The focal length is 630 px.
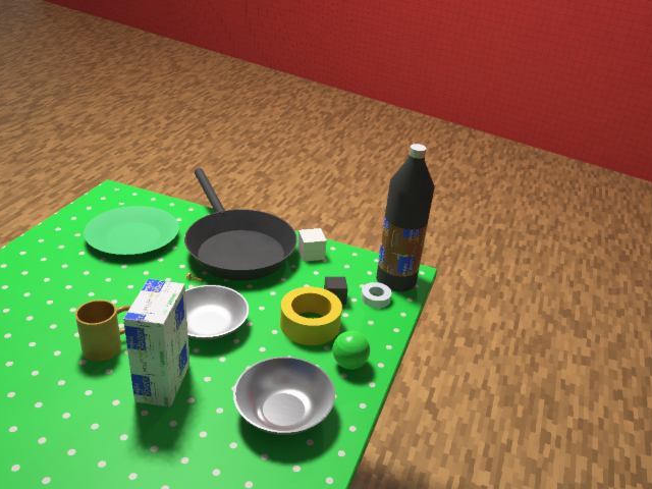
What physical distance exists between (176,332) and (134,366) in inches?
3.12

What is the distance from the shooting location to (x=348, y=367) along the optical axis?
3.604 feet

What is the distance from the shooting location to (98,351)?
3.570 feet

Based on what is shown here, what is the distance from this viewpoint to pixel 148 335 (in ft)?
3.104

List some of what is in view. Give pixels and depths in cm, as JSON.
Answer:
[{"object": "box", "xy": [158, 341], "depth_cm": 95.0}, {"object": "mug", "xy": [101, 334], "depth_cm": 107.0}]

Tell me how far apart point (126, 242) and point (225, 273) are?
260mm

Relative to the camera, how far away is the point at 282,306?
118.3 cm

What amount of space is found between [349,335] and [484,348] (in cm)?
118.1

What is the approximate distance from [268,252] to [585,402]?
1.204m

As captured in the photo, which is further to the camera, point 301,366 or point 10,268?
point 10,268

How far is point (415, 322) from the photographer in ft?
4.093

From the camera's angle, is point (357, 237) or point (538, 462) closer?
point (538, 462)

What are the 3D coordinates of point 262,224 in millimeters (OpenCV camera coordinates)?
(-147, -46, 1467)

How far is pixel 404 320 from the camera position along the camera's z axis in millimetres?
1249

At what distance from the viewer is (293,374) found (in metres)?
1.077

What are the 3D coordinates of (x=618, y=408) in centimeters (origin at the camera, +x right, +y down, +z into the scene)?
(92.2, 51.5, 196.4)

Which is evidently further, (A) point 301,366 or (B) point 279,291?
(B) point 279,291

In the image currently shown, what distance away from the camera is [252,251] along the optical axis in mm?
1404
